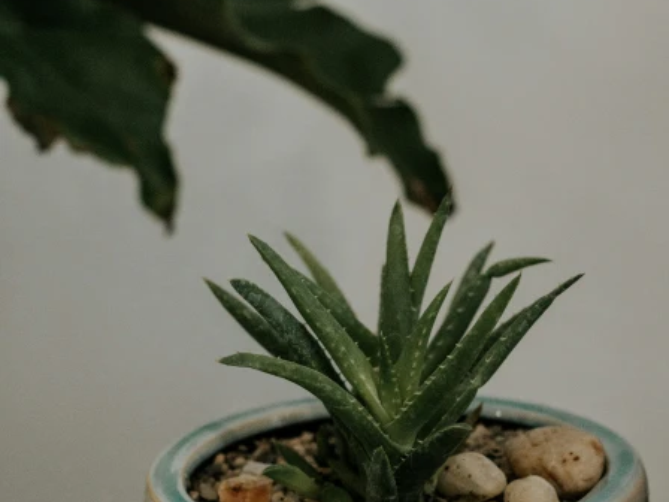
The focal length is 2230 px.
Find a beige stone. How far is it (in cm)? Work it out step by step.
Pixel: (559, 457)
Endpoints: (506, 444), (602, 469)
Apparent span = sqrt((602 - 506)**2 + (469 - 444)**2) = 99 px
Physical span ~ 2.5 cm
Depth = focal length * physical span / apparent span = 2230 * 2.5 / 99 = 56.3 cm
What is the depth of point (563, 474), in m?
0.567
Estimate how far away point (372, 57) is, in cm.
64.4
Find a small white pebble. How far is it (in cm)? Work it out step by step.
Pixel: (471, 477)
Endpoints: (439, 475), (505, 478)
Apparent span = sqrt((505 - 439)**2 + (478 - 475)**2) = 66 px
Physical span ~ 1.7 cm
Depth = focal length * physical span / apparent span = 2230 * 1.7 / 66 = 57.4 cm
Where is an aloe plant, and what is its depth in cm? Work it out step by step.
Pixel: (384, 365)
Endpoints: (271, 475), (492, 245)
Apparent span = sqrt((492 - 271)**2 + (475 - 245)**2) = 319 px
Physical span ~ 8.0 cm
Depth = focal length * physical span / apparent span = 2230 * 8.0 / 319 = 55.9 cm
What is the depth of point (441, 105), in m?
0.835
